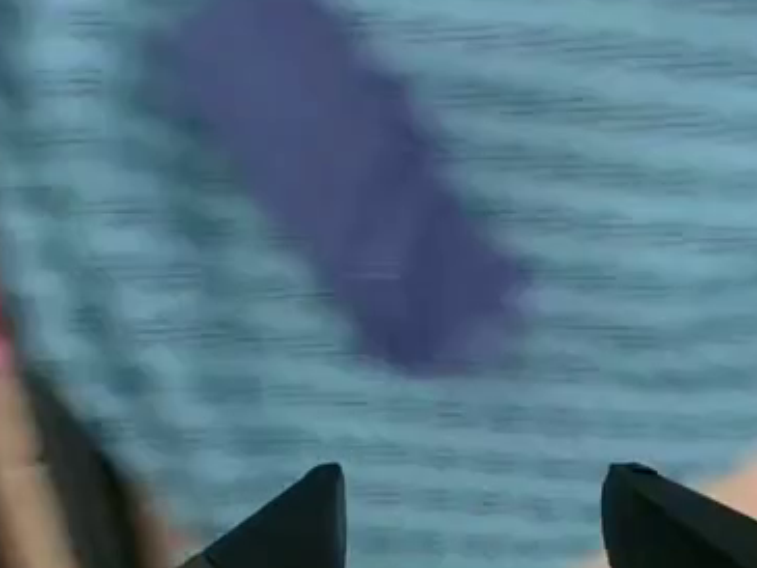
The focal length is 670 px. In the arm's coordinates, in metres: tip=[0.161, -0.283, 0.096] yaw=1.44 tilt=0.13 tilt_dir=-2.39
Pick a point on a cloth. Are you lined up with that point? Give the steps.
Cloth: at (733, 233)
Spot straight below the gripper: (473, 355)
Gap right in the image ≈ 0.070 m
Gap up in the image ≈ 0.033 m
Image right, in the arm's axes = (cos(yaw), sin(yaw)) = (cos(1.44), sin(1.44)) = (0.130, 0.991)
Image up, in the arm's axes = (-sin(yaw), cos(yaw)) = (-0.991, 0.130)
Move = gap right × image right + gap up × image up = 0.070 × (0.130, 0.991) + 0.033 × (-0.991, 0.130) = (-0.024, 0.074) m
Goal = tip + move = (0.161, -0.283) + (-0.024, 0.074) = (0.137, -0.209) m
Length of the move = √((-0.024)² + 0.074²) = 0.078 m
Lined up (within 0.02 m)? 0.078 ≥ 0.02, so no
